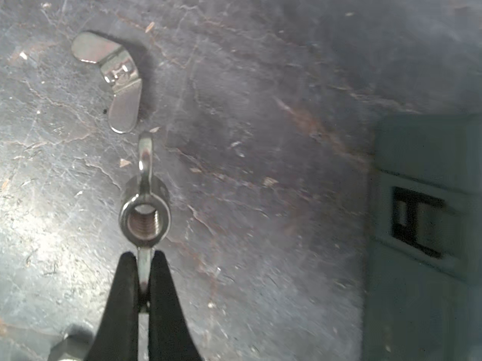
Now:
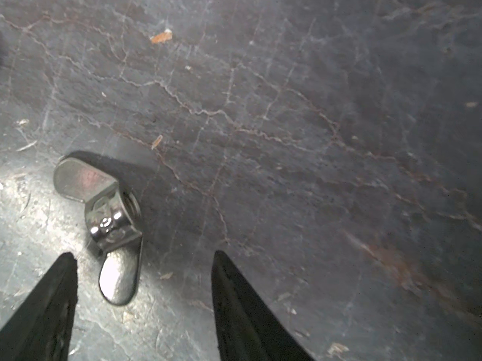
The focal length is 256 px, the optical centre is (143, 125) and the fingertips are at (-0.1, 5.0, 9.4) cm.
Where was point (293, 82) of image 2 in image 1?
out of view
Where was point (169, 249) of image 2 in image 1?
[156, 109]
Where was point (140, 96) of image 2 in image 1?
out of view
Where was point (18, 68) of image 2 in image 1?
out of view
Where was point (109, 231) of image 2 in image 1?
[119, 76]
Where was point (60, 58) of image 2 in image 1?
out of view
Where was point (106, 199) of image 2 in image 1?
[116, 55]
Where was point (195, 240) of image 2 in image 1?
[175, 102]
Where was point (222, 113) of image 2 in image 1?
[196, 8]
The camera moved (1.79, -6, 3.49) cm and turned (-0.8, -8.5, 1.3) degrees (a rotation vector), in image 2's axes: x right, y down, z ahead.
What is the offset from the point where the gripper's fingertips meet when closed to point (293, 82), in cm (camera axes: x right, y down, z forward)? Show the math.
In image 1: out of view, so can't triangulate
Estimated depth ~ 10.0 cm
Right of the camera = (x - centre x) * depth / focal length = (293 - 143) * 10.0 / 256 = 5.9 cm
Down from the camera = (y - centre y) * depth / focal length = (82 - 125) * 10.0 / 256 = -1.7 cm
From the fingertips = (right, down, depth) - fingertips = (5.9, -1.7, 10.0) - (-0.1, 5.0, 9.4) = (6.0, -6.7, 0.6) cm
Between the fingers? no
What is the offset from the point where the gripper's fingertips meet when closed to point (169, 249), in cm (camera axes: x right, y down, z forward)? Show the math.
In image 1: (156, 109)
Lens distortion: small
With the camera's turn undone = (156, 109) rotated by (0.8, 8.5, -1.3) degrees = (194, 104)
Shift in y = 104 - 249 = -145 px
Pixels from centre = 104 - 125 = -21 px
Depth = (focal length * move down - pixels from centre * move ahead) / shift = (256 * (-6) - (-21) * 3.49) / (-145) = (-1536 - (-73.29)) / (-145) = -1462.71 / (-145) = 10.1 cm
Right of the camera ~ 1.0 cm
Down from the camera ~ 4.6 cm
From the fingertips = (right, down, depth) - fingertips = (1.0, 4.6, 10.1) - (-0.1, 5.0, 9.4) = (1.1, -0.4, 0.7) cm
Between the fingers? maybe
